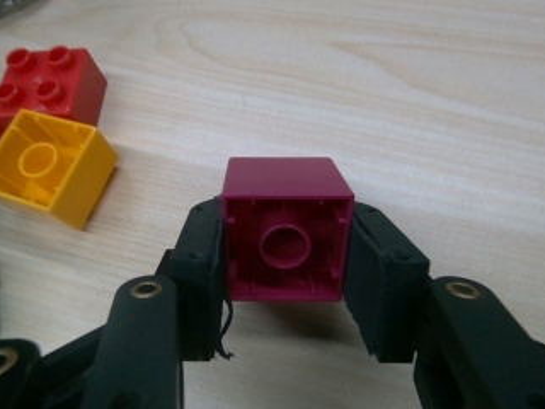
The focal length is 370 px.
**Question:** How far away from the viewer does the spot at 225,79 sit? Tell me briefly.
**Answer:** Maybe 155 mm.

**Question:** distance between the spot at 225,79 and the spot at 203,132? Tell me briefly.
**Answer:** About 28 mm.

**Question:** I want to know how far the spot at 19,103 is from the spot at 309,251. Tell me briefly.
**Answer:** About 120 mm, straight-line.

